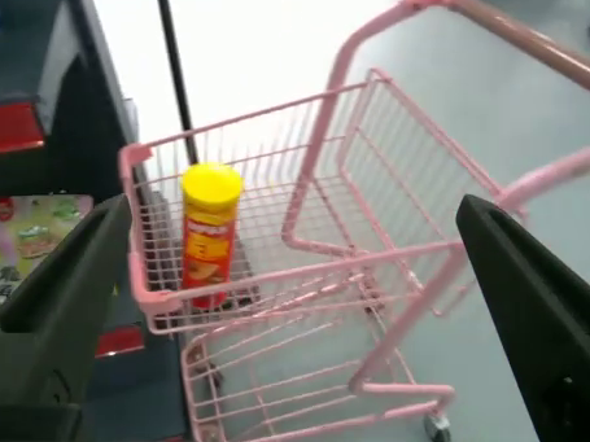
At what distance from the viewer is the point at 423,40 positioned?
275.6 centimetres

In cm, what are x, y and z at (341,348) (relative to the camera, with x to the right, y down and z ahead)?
(12.7, 35.8, 121.5)

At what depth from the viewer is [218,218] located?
480mm

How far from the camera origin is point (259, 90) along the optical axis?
2.211 metres

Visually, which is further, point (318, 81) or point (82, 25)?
point (318, 81)

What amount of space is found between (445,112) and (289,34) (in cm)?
107.9

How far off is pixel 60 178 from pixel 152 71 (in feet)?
5.137

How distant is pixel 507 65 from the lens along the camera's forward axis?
8.364 feet

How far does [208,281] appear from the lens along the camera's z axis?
55.6 cm

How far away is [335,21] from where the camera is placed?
9.236 ft

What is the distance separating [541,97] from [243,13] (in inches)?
71.07

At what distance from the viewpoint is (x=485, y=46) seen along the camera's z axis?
2.718 metres

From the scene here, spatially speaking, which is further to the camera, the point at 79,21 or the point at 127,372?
the point at 127,372

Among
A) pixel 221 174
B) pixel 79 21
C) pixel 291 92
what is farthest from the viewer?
pixel 291 92

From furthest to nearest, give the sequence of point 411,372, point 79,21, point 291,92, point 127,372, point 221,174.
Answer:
point 291,92
point 411,372
point 127,372
point 79,21
point 221,174

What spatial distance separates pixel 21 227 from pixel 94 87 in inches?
9.68

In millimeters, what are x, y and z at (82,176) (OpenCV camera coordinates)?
(-406, -83, 786)

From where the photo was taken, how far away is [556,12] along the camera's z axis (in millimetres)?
3095

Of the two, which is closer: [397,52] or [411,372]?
[411,372]

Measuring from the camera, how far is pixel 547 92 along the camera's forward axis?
7.734 feet

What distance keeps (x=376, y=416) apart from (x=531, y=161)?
1.430 metres

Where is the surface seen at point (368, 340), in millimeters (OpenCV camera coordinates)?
(205, 340, 1234)

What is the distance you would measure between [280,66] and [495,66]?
1.225m
